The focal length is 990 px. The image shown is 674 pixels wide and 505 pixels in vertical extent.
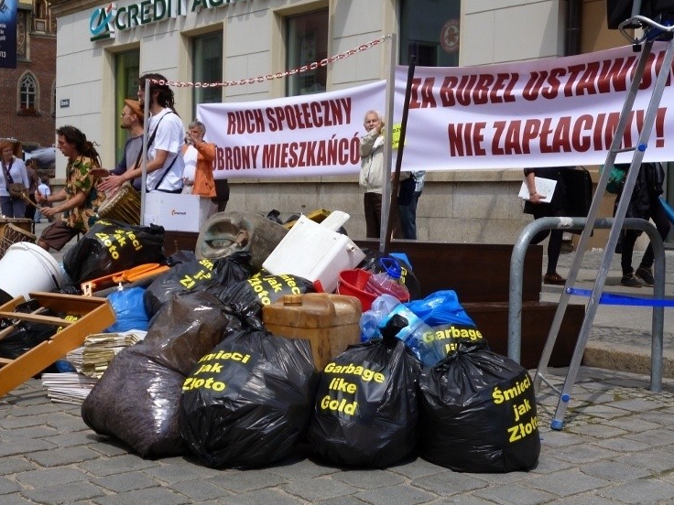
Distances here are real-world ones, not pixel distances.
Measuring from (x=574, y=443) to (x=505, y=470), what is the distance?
1.97 feet

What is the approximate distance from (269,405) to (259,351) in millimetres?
310

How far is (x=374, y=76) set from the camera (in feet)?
46.3

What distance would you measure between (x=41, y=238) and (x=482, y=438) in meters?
5.20

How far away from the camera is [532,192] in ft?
29.7

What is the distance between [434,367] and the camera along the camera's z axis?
430cm

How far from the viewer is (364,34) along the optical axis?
574 inches

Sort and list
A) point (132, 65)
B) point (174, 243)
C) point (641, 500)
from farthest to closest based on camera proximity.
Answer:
point (132, 65) > point (174, 243) > point (641, 500)

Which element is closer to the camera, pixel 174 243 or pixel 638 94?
pixel 638 94

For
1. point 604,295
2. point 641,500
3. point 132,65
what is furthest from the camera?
point 132,65

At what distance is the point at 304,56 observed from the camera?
16193mm

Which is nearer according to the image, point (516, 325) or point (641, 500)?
point (641, 500)

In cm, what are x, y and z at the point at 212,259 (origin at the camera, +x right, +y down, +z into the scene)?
(-80, 4, 642)

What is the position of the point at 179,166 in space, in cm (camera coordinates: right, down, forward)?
(-127, -69, 796)

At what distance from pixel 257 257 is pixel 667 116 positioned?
2599 mm

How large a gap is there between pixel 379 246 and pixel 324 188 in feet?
28.1

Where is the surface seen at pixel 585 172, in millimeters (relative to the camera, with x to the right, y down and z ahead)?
(2311, -745, 9189)

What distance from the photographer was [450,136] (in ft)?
21.1

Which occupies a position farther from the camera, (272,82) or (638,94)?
(272,82)

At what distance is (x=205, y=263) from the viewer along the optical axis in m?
6.07

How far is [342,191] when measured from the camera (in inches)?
578

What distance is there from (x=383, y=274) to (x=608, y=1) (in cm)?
189

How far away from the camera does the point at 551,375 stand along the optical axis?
6009mm
